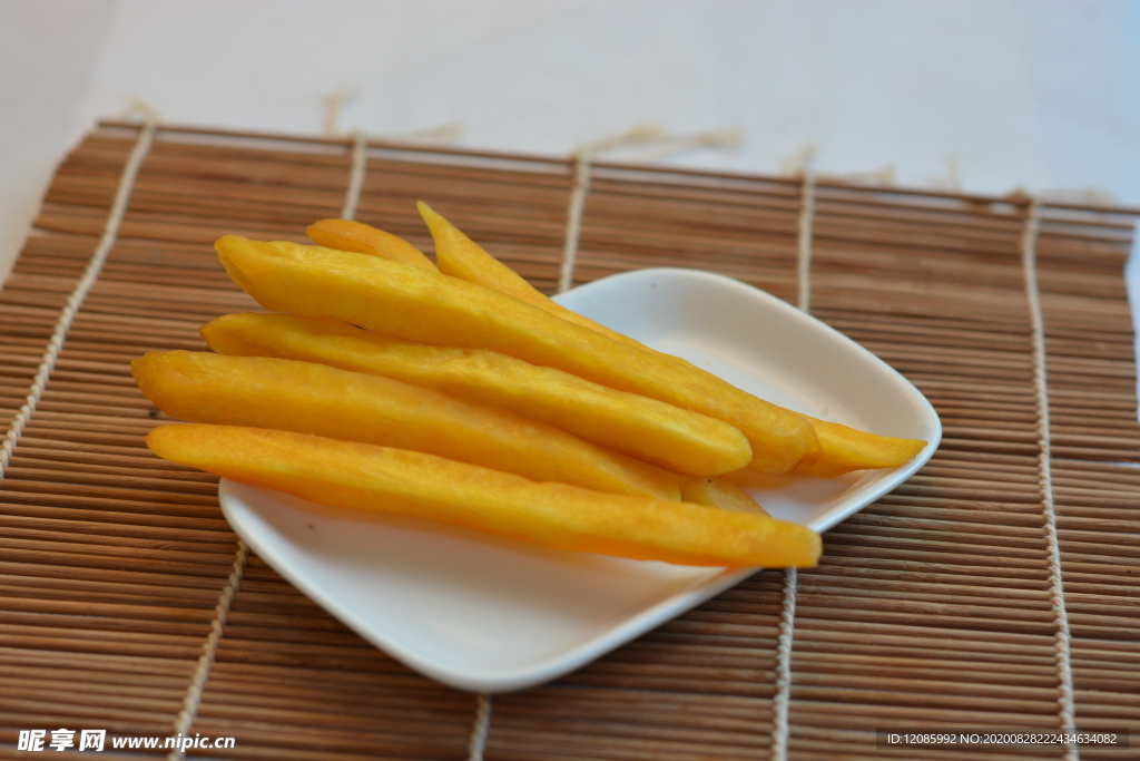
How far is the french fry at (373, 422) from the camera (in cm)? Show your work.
Edges: (135, 381), (672, 474)
Real size ≈ 10.2 cm
Size in pixels = √((672 − 135)² + (474 − 381)²) = 545 px
Focal length ≈ 2370 px
Distance = focal length × real size ÷ size in pixels = 2370 × 10.2 ÷ 545 = 44.4 cm
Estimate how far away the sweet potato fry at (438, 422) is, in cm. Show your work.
Edges: (135, 381), (672, 474)
Real size ≈ 10.2 cm
Size in pixels = √((672 − 135)² + (474 − 381)²) = 545 px
Distance = focal length × real size ÷ size in pixels = 2370 × 10.2 ÷ 545 = 44.4 cm
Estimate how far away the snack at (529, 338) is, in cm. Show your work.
Edges: (217, 244), (818, 443)
Real size ≈ 12.5 cm
Size in pixels = √((818 − 217)² + (443 − 244)²) = 633 px
Distance = focal length × real size ÷ size in pixels = 2370 × 12.5 ÷ 633 = 46.8 cm
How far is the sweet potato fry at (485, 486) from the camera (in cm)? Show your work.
Edges: (148, 438), (817, 562)
Real size ≈ 12.2 cm
Size in pixels = √((817 − 148)² + (562 − 438)²) = 680 px
Distance = focal length × real size ÷ size in pixels = 2370 × 12.2 ÷ 680 = 42.5 cm
